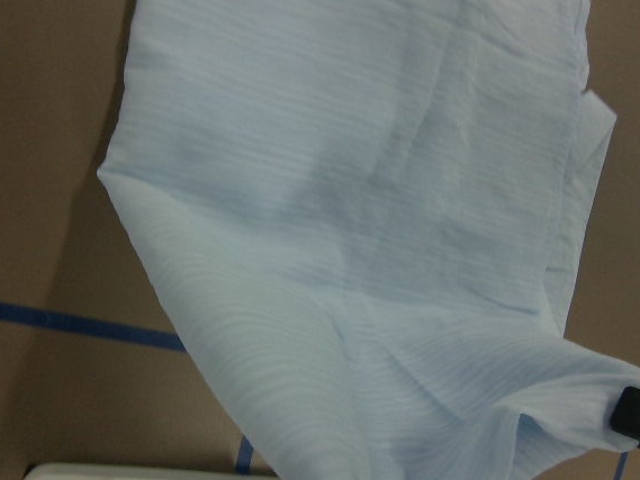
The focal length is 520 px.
depth from camera for pixel <240, 66>
Tell me briefly.
Roughly 0.308 m from the viewpoint.
Tell me the distance from the viewpoint to pixel <92, 408>. Tell me briefly.
Roughly 0.305 m.
Distance of pixel <59, 116> from the lens? Tell me briefly.
0.283 m.
From pixel <240, 66>, how far is pixel <627, 152>? Answer in a sentence.
I get 0.349 m.
